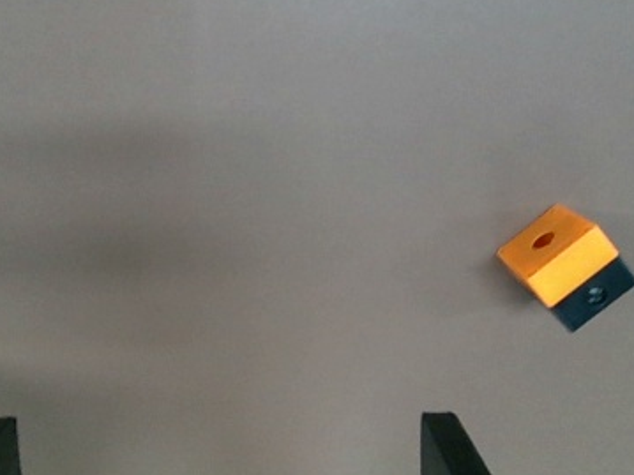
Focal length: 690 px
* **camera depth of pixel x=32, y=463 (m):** 0.673
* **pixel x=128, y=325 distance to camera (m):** 0.638
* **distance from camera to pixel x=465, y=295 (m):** 0.659
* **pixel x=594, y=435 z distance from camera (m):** 0.717
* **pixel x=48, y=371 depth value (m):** 0.644
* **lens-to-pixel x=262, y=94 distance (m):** 0.585
